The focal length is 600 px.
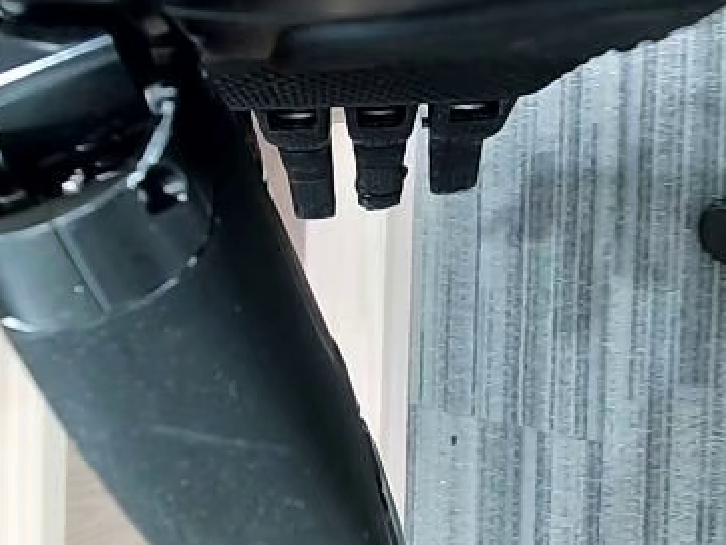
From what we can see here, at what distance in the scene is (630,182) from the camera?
2.007 feet

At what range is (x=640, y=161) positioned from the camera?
0.607 meters

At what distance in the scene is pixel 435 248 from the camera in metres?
0.710

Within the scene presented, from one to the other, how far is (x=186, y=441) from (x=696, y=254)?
0.613 metres

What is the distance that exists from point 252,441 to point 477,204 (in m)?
0.638

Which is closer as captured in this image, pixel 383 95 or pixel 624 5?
pixel 624 5

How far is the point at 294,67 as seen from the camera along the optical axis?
0.067 meters

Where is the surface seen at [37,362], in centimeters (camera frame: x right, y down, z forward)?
(-3.4, 0.9, 6.1)

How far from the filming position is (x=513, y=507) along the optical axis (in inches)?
26.49

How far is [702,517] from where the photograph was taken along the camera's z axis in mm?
593

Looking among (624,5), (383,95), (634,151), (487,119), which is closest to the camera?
(624,5)

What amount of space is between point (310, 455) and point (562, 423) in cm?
62.2

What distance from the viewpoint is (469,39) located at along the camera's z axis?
61 millimetres

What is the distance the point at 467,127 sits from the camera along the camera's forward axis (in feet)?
0.387

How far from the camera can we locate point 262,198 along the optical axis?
0.071m

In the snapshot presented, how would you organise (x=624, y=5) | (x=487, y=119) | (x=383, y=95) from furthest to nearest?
(x=487, y=119)
(x=383, y=95)
(x=624, y=5)

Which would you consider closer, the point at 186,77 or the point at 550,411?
the point at 186,77

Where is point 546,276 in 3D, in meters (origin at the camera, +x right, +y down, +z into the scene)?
(0.186, 0.003, 0.652)

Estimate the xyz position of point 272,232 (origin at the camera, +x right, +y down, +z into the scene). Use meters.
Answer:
(-0.011, -0.005, 0.071)

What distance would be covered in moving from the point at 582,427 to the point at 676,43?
0.376 metres

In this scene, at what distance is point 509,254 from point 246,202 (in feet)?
2.049

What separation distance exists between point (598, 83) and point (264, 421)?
63.7 centimetres

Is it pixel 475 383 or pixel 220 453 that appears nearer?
pixel 220 453
